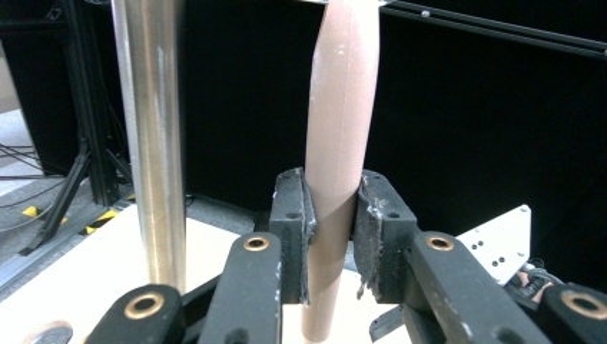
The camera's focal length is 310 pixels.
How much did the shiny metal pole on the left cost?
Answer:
I can't tell the pole's cost from the photo.
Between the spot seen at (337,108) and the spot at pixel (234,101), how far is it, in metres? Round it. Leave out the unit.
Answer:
0.94
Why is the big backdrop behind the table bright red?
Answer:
The backdrop isn't red; it's black.
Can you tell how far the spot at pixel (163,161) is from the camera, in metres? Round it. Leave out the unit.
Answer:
0.11
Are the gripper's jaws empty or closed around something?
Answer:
They are closed around a long, pinkish object.
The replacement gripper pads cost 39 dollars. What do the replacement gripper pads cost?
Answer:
39 dollars
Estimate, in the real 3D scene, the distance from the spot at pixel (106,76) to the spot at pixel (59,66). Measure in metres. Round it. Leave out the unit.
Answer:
0.18
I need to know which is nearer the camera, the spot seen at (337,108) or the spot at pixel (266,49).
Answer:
spot seen at (337,108)
